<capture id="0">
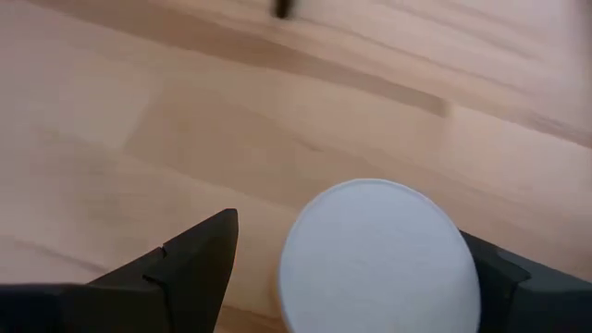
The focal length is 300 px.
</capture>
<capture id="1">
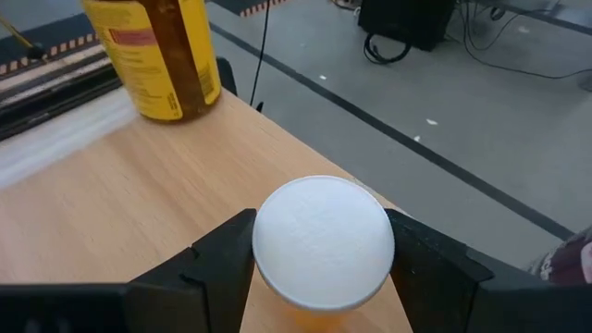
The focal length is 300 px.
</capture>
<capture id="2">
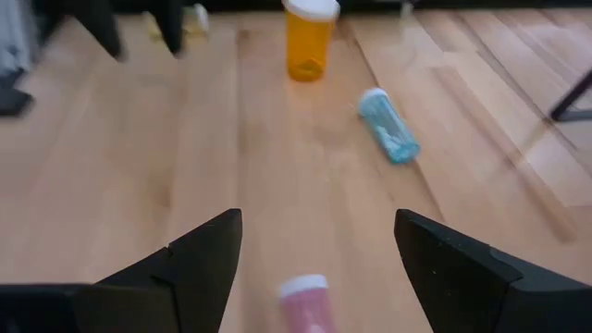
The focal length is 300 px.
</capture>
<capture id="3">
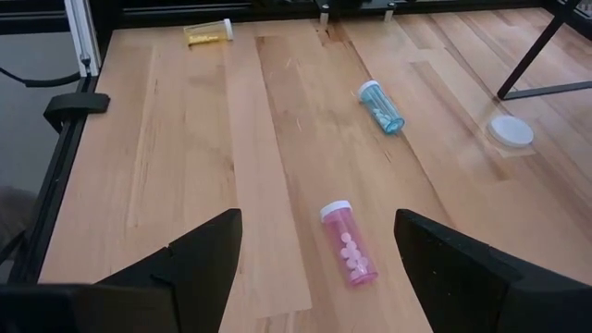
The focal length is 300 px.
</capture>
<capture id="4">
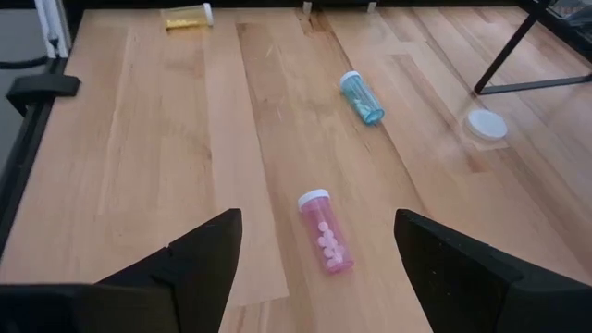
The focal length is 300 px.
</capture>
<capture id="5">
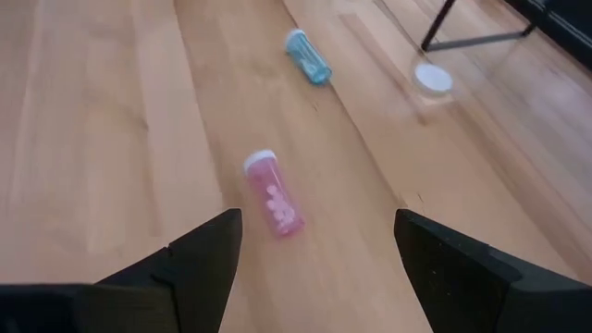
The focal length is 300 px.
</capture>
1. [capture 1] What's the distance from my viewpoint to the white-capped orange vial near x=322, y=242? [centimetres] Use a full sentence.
The white-capped orange vial near x=322, y=242 lies at roughly 9.1cm from the camera.
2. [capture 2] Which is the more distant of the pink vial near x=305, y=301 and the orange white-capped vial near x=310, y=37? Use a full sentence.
Looking at the pink vial near x=305, y=301 and the orange white-capped vial near x=310, y=37, the one further back is the orange white-capped vial.
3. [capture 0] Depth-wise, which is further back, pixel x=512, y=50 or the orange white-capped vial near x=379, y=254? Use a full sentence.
Of pixel x=512, y=50 and the orange white-capped vial near x=379, y=254, the camera is farther from pixel x=512, y=50.
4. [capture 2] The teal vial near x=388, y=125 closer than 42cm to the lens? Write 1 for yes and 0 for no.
1
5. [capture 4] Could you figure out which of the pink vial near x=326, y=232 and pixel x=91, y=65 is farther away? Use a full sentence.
Of the pink vial near x=326, y=232 and pixel x=91, y=65, the more distant from the viewpoint is pixel x=91, y=65.
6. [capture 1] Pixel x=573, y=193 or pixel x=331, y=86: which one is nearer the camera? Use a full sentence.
Of pixel x=573, y=193 and pixel x=331, y=86, the one in front from the camera's view is pixel x=573, y=193.
